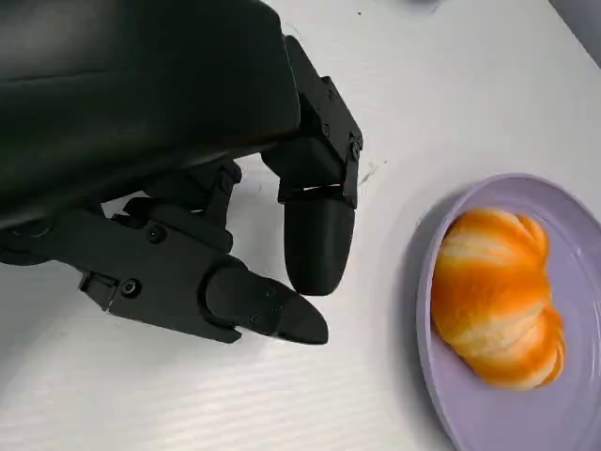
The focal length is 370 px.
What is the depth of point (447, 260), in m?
0.207
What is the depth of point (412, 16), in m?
0.265
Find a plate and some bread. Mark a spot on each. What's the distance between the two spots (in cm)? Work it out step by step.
Plate: pixel (556, 417), depth ≈ 23.9 cm
Bread: pixel (495, 314), depth ≈ 18.7 cm
Difference in the image plane ≈ 10.5 cm
Depth difference = 23.9 − 18.7 = 5.2 cm
Distance = √(difference in the image plane² + depth difference²) = √(10.5² + 5.2²) = 11.7 cm
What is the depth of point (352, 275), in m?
0.207
